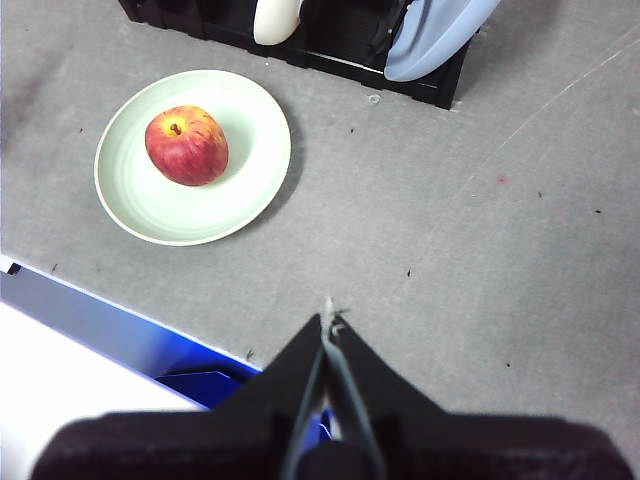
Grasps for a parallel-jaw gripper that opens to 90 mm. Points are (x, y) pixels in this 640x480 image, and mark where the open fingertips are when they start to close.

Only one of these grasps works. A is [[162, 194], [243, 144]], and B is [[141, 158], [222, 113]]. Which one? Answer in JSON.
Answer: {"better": "B", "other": "slips"}

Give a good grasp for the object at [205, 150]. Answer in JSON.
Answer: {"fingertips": [[149, 175], [229, 124]]}

